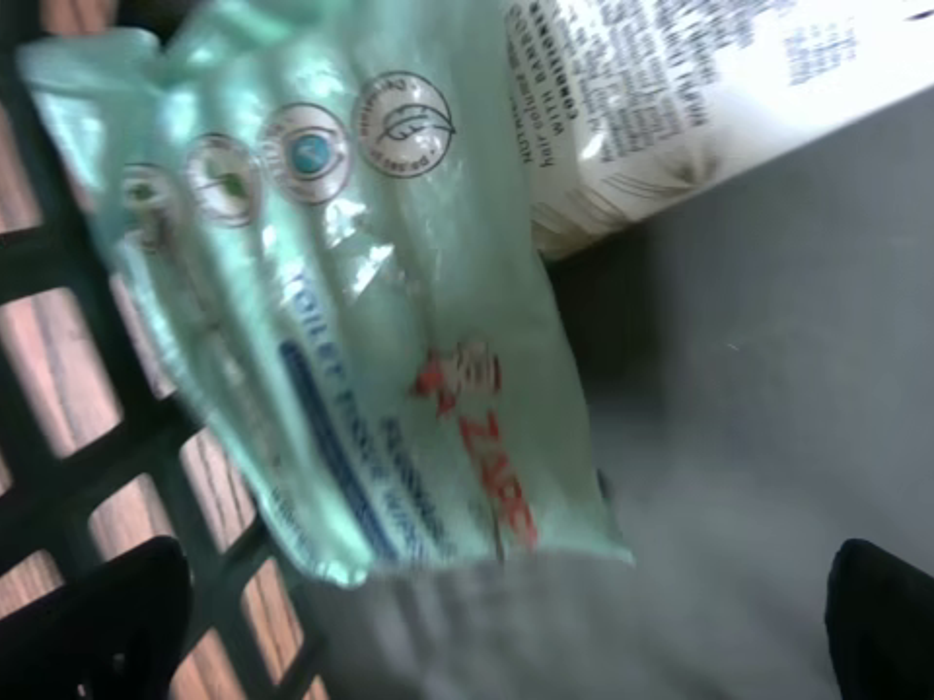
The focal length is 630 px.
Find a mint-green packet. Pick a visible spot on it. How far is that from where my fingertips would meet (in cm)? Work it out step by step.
Where the fingertips would meet: at (493, 576), depth: about 9.5 cm
Mint-green packet: at (288, 152), depth: about 9.4 cm
Ahead = object depth - fingertip depth = 9.4 - 9.5 = -0.1 cm
Right of the fingertips: about -3.0 cm
Down from the fingertips: about -6.3 cm
Straight-line distance = sqrt(ahead^2 + right^2 + down^2) = sqrt((-0.1)^2 + (-3.0)^2 + (-6.3)^2) = 7.0 cm
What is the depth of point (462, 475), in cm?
11.2
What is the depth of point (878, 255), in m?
0.13
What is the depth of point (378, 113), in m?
0.09
